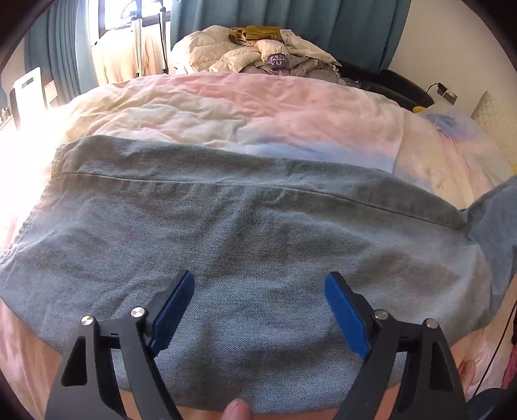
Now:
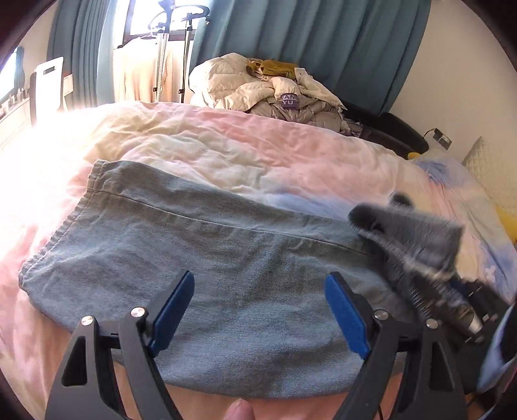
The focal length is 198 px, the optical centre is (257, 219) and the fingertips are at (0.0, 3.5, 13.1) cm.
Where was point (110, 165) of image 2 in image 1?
[69, 146]
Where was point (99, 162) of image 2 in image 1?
[61, 145]
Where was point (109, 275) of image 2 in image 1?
[57, 257]
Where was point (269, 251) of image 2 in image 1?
[238, 208]
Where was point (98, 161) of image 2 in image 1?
[60, 145]
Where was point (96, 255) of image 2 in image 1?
[49, 238]
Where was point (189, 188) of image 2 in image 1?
[145, 148]
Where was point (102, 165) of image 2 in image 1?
[63, 148]
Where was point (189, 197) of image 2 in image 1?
[144, 157]
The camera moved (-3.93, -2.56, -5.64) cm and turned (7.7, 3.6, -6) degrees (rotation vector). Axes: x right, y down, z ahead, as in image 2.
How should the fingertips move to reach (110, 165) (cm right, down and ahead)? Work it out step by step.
In image 1: (69, 146)
Lens distortion: too large to triangulate
Depth ≈ 21.0 cm
Right of the camera ≈ -20.4 cm
Down from the camera ≈ -7.5 cm
Offset = (right, down, depth) − fingertips = (-20.4, -7.5, 21.0) − (0.0, 3.5, 13.1) = (-20.4, -11.0, 7.9) cm
Between the fingers? no
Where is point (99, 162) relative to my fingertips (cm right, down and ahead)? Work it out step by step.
In image 1: (61, 145)
Lens distortion: too large to triangulate
Depth ≈ 20.6 cm
Right of the camera ≈ -22.6 cm
Down from the camera ≈ -8.2 cm
Offset = (right, down, depth) − fingertips = (-22.6, -8.2, 20.6) − (0.0, 3.5, 13.1) = (-22.6, -11.7, 7.5) cm
Between the fingers? no
